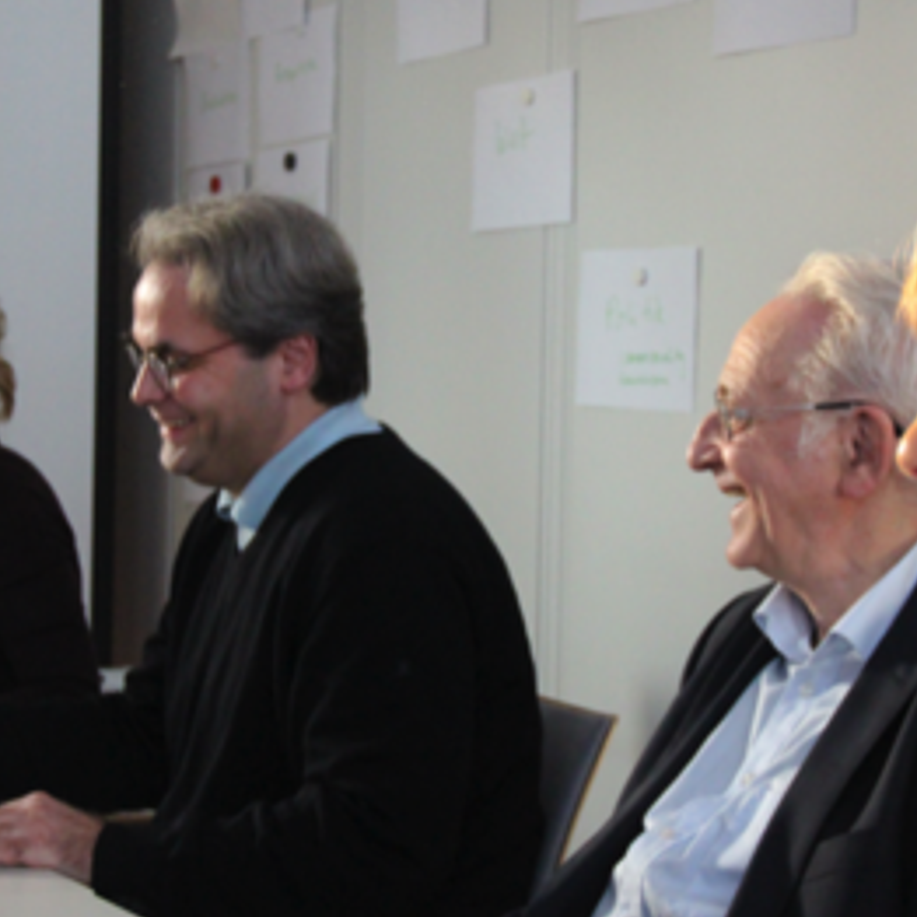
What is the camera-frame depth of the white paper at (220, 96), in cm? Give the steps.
Opposite edges: (216, 48), (219, 163)
Actual size parallel to the image plane ~ 26.4 cm
Apparent size = sqrt((219 - 216)**2 + (163 - 48)**2) = 115 px
Focal length ~ 1600 px
Depth = focal length * actual size / apparent size = 1600 * 26.4 / 115 = 367.3 cm
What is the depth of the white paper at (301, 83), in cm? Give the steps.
Opposite edges: (312, 10), (312, 138)
Actual size parallel to the image plane ~ 27.3 cm
Apparent size = 138 - 10 = 128 px
Depth = focal length * actual size / apparent size = 1600 * 27.3 / 128 = 341.2 cm
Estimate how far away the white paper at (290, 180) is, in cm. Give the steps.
Opposite edges: (252, 178), (328, 178)
Actual size parallel to the image plane ~ 16.3 cm
Apparent size = 328 - 252 = 76 px
Depth = focal length * actual size / apparent size = 1600 * 16.3 / 76 = 343.2 cm
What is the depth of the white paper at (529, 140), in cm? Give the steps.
Opposite edges: (526, 77), (523, 227)
Actual size parallel to the image plane ~ 26.5 cm
Apparent size = sqrt((526 - 523)**2 + (227 - 77)**2) = 150 px
Depth = focal length * actual size / apparent size = 1600 * 26.5 / 150 = 282.7 cm
